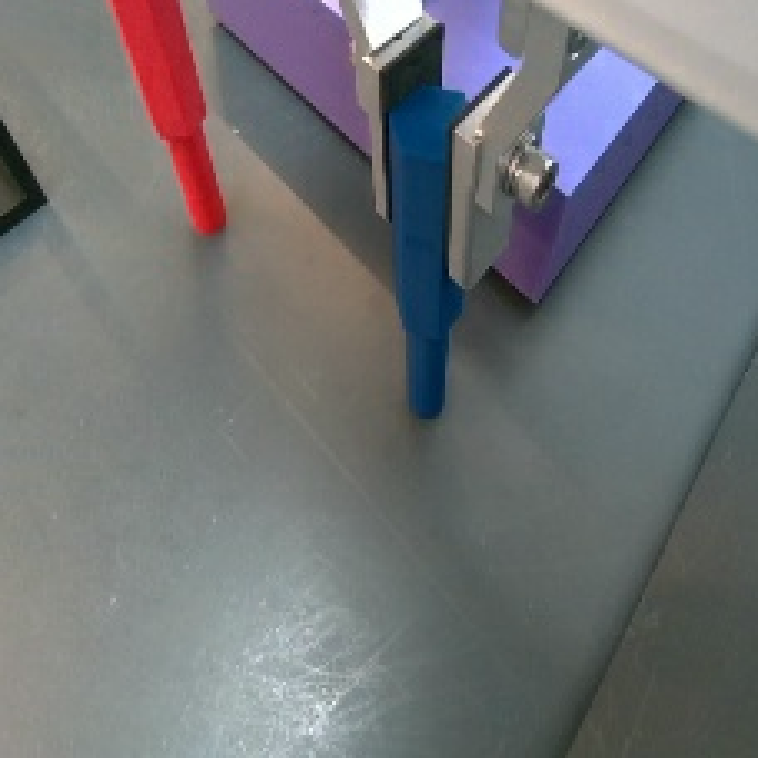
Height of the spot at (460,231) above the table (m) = 0.08
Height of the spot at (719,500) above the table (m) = 0.02
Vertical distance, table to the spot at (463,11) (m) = 0.05
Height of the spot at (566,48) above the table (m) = 0.13
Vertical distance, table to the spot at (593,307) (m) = 0.00
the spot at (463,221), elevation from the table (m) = 0.09
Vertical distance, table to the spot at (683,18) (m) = 0.15
